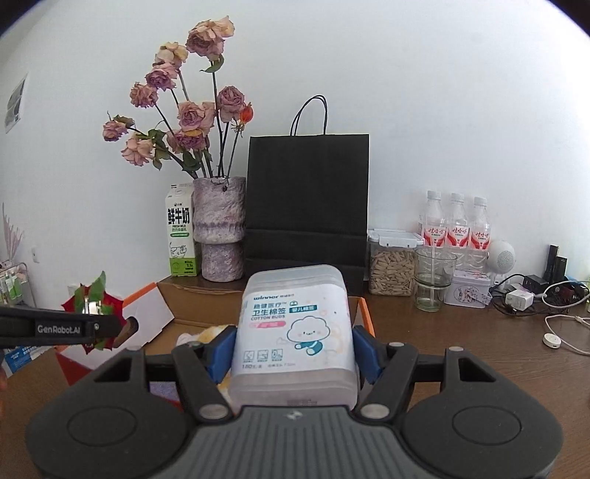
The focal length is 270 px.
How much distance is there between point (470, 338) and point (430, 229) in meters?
0.265

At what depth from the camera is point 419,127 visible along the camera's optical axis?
21.18 inches

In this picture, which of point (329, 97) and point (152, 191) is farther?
point (152, 191)

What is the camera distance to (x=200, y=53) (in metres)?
0.343

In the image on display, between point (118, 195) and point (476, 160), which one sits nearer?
point (476, 160)

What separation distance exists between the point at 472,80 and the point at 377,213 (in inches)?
18.04

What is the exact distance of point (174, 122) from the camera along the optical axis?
0.648 meters

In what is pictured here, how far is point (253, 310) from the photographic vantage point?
0.137 m

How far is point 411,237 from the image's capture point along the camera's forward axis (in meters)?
0.539

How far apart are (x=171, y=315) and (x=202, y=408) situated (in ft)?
1.365

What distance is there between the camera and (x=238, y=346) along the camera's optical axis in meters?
0.121

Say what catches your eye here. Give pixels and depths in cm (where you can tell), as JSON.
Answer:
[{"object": "flower clip", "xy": [92, 301]}, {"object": "box", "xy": [364, 313], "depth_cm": 32.5}, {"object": "seed jar", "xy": [392, 268], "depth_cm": 54.0}, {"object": "glass", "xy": [433, 279]}]

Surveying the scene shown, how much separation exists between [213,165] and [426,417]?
2.089 feet

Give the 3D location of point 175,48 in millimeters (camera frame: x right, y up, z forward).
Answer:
(-247, 450, 389)

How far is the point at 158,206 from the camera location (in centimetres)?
74.2

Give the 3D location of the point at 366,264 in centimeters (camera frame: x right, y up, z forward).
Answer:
(15.0, 0.5, 57.3)

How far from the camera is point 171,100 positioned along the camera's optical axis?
63.0 cm

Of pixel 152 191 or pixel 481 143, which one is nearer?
pixel 481 143
